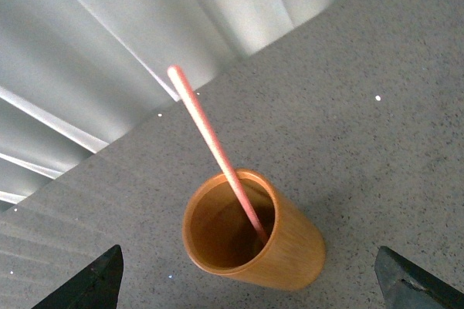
Counting only the direction the gripper points, the pink chopstick is ahead of the jaw tips by 13 centimetres.
The left/right gap between the gripper fingers and the pink chopstick measures 3 centimetres to the left.
The vertical component of the pink chopstick's offset from the gripper axis, in the wrist image, is 3 centimetres up.
